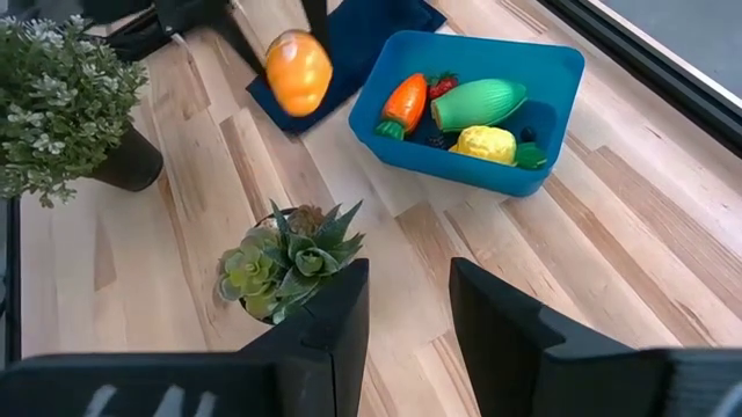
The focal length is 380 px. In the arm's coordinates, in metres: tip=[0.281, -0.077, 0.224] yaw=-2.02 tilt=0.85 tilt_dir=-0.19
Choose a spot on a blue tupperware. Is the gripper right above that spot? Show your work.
Blue tupperware: at (545, 67)
Spot straight below the gripper: (470, 351)
Error right in the picture ~ 0.095 m
Error up in the picture ~ 0.238 m
Picture right, in the arm's axes = (cos(yaw), sin(yaw)) = (cos(-2.02), sin(-2.02)) = (-0.434, -0.901)
Picture up, in the arm's axes = (-sin(yaw), cos(yaw)) = (0.901, -0.434)
Move = error right * picture right + error up * picture up = 0.095 * (-0.434, -0.901) + 0.238 * (0.901, -0.434) = (0.173, -0.189) m
New position = tip + move = (0.281, -0.077) + (0.173, -0.189) = (0.454, -0.266) m
Length of the move = sqrt(0.173**2 + (-0.189)**2) = 0.256 m
Lined up (within 0.02 m)? 0.256 >= 0.02, so no
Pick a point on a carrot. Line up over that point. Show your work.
Carrot: at (406, 103)
Spot straight below the gripper: (470, 351)
Error right in the picture ~ -0.038 m
Error up in the picture ~ 0.235 m
Picture right, in the arm's axes = (cos(yaw), sin(yaw)) = (cos(-2.02), sin(-2.02)) = (-0.434, -0.901)
Picture up, in the arm's axes = (-sin(yaw), cos(yaw)) = (0.901, -0.434)
Move = error right * picture right + error up * picture up = -0.038 * (-0.434, -0.901) + 0.235 * (0.901, -0.434) = (0.228, -0.068) m
New position = tip + move = (0.281, -0.077) + (0.228, -0.068) = (0.509, -0.145) m
Length of the move = sqrt(0.228**2 + (-0.068)**2) = 0.238 m
Lined up before moving (within 0.02 m)? 0.238 >= 0.02, so no
